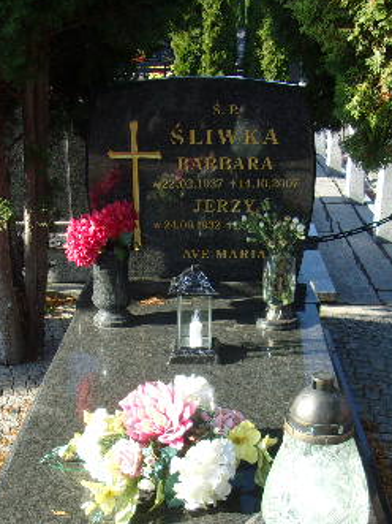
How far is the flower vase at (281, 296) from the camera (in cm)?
265.5
